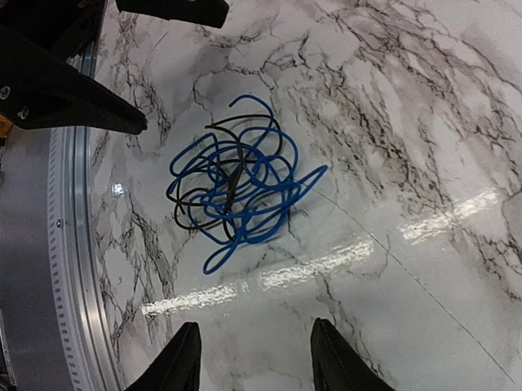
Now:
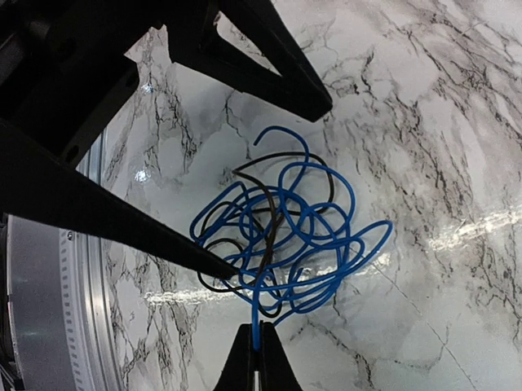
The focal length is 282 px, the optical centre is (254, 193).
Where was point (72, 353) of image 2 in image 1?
[65, 338]
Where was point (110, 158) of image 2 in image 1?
[94, 147]
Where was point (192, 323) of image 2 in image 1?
[173, 271]
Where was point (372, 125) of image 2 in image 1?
[307, 87]
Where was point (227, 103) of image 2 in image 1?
[194, 86]
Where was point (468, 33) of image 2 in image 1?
[385, 11]
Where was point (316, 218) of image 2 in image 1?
[268, 165]
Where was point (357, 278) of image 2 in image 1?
[305, 204]
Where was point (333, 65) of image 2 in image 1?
[277, 48]
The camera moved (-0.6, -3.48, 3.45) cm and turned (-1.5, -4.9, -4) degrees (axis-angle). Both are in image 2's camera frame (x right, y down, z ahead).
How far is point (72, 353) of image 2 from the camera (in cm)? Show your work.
In image 1: (65, 338)
Lens distortion: too large to triangulate
Depth ≈ 24.5 cm
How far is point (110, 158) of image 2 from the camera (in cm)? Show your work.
In image 1: (94, 147)
Lens distortion: too large to triangulate
Depth ≈ 25.0 cm
